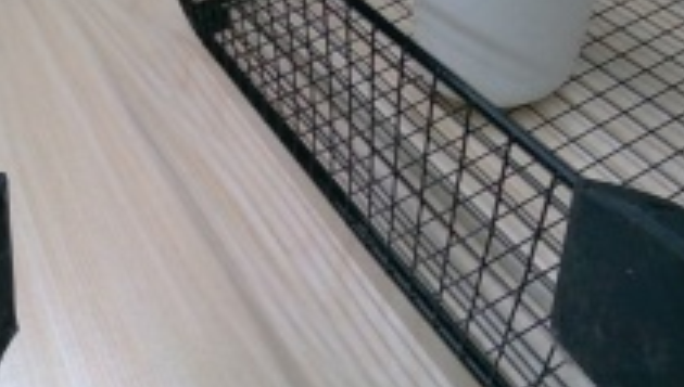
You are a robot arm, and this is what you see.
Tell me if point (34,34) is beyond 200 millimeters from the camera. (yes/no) Yes
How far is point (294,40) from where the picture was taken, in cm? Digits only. 34.8
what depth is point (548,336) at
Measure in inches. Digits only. 9.6
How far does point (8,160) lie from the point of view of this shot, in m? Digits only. 0.307
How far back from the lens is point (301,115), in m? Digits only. 0.315
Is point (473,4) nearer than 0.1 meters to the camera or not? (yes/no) No
